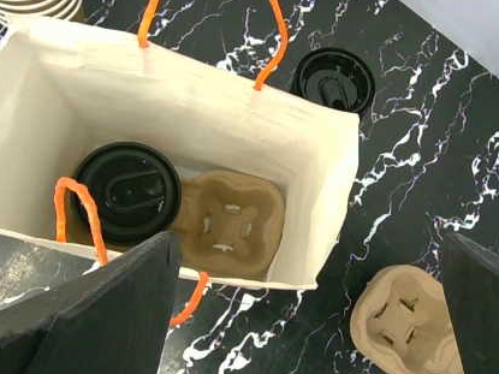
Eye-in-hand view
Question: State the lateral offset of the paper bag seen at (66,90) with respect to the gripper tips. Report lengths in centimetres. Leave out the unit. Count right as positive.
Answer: -17.3

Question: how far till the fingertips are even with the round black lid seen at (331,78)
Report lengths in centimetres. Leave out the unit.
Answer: 35.1

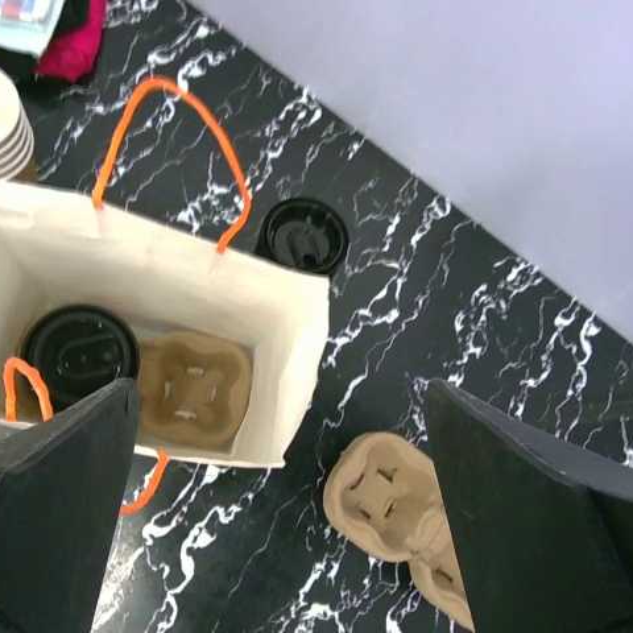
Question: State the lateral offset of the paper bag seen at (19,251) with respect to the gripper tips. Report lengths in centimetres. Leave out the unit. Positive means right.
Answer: -17.5

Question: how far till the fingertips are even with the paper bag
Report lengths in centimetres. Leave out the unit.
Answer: 17.5

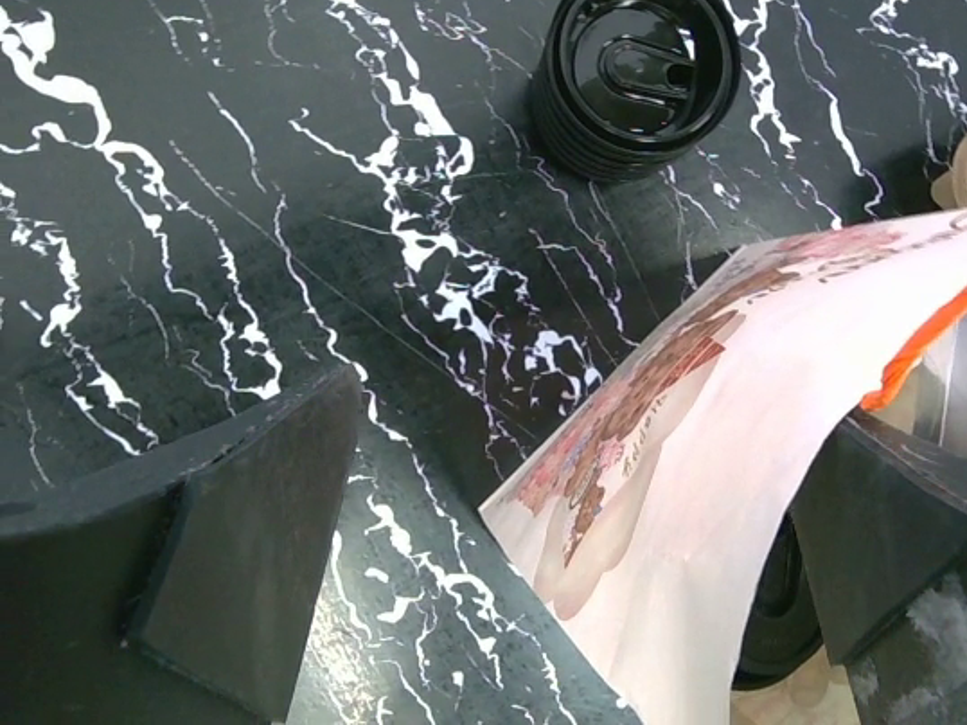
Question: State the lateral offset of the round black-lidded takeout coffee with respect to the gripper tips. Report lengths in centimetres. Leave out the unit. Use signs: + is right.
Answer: 2.8

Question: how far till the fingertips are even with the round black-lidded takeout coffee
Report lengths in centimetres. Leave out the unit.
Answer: 21.2

